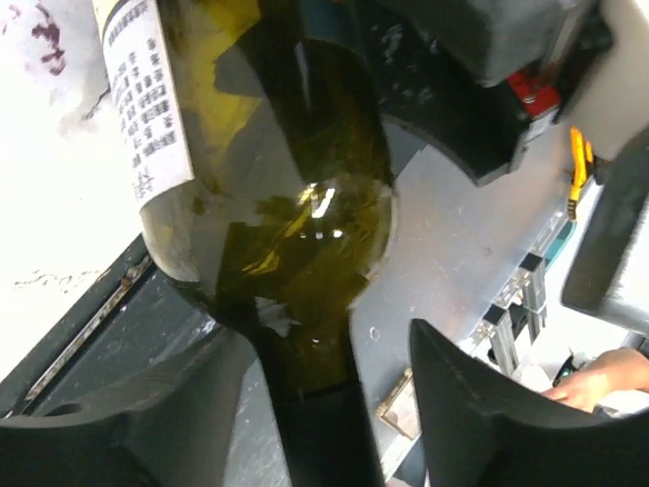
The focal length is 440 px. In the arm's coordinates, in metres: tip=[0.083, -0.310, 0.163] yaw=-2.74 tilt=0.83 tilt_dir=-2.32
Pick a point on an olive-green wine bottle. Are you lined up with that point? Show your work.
Olive-green wine bottle: pixel (246, 99)
Spot straight below the gripper: (140, 203)
Gap right in the picture ~ -0.018 m (measured parallel to the ground, though from here the point appears right of the landing spot)
Gap up in the picture ~ 0.075 m
Picture right, in the arm's axes = (cos(yaw), sin(yaw)) = (cos(-2.74), sin(-2.74)) = (-0.920, -0.391)
Picture up, in the arm's axes = (-sin(yaw), cos(yaw)) = (0.391, -0.920)
Move = gap right * picture right + gap up * picture up = -0.018 * (-0.920, -0.391) + 0.075 * (0.391, -0.920) = (0.046, -0.062) m
New position = tip + move = (0.083, -0.310) + (0.046, -0.062) = (0.129, -0.372) m
Length of the move = sqrt(0.046**2 + (-0.062)**2) = 0.077 m
Lined up (within 0.02 m)? 0.077 >= 0.02, so no
